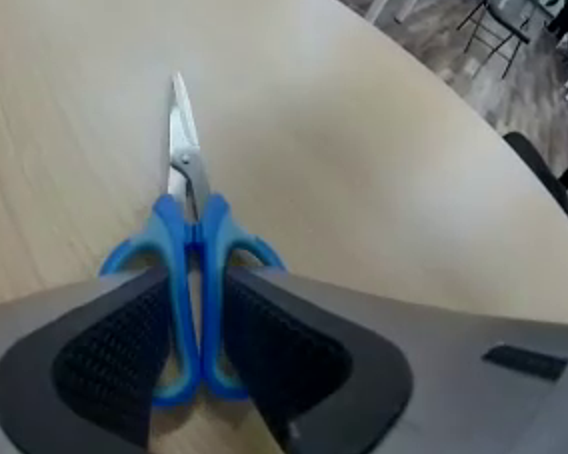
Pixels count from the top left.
- Say whether the spot at (343, 187) is located less than 3 inches from the camera that shot this.
- nope
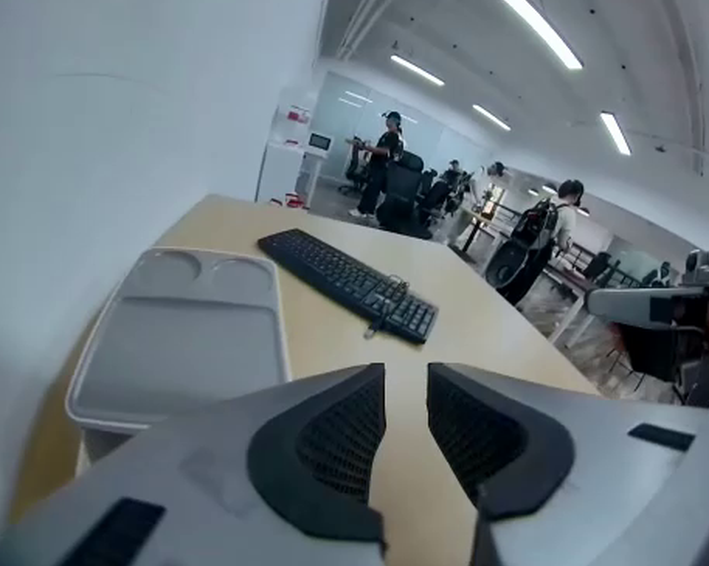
- Say whether the spot at (200, 338) is located less than 4 inches from the camera that shot this.
- nope
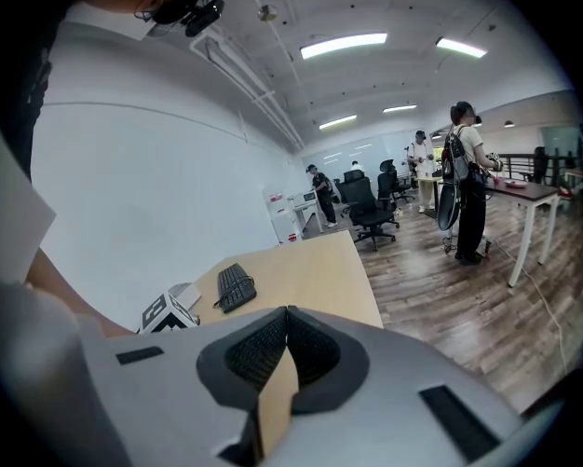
- Say whether the spot at (366, 267) is located less than 100 inches from the camera that shot this.
- yep
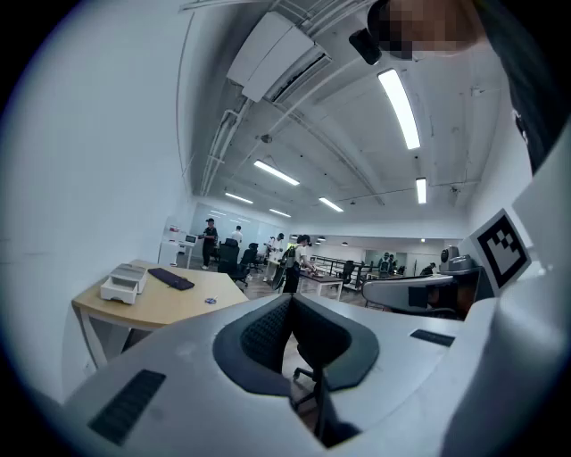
- Say whether the spot at (172, 220) is located less than 200 inches from the camera that shot this.
- yep
